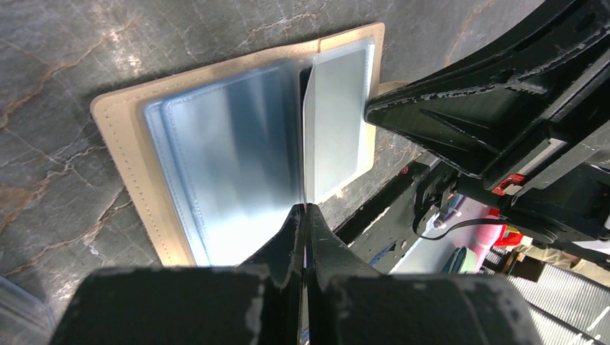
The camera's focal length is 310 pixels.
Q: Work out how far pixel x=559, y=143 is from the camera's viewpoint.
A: 14.6 centimetres
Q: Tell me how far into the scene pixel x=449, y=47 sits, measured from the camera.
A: 26.9 centimetres
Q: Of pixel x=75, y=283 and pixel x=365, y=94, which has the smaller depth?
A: pixel x=75, y=283
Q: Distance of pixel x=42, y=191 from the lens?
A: 10.1 centimetres
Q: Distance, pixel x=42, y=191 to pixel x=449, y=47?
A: 29.1 centimetres
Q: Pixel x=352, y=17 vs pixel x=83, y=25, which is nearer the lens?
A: pixel x=83, y=25
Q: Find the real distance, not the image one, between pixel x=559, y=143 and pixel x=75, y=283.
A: 21.8 centimetres
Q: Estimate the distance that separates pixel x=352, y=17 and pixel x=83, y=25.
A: 12.7 centimetres
